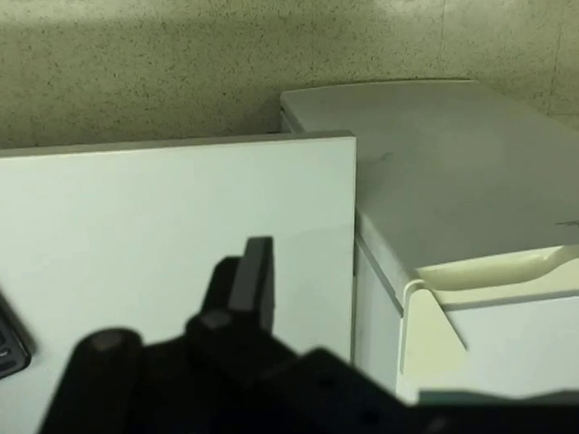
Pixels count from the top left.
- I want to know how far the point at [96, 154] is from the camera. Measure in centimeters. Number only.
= 69.0
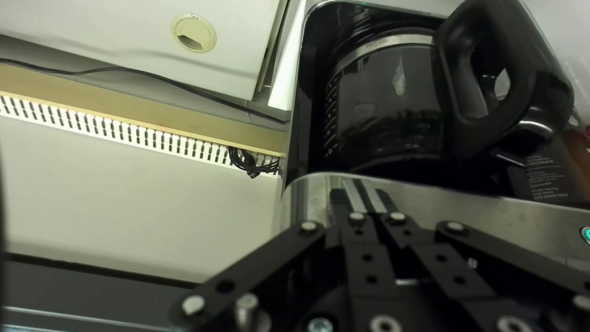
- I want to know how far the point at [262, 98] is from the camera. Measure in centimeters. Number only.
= 66.1
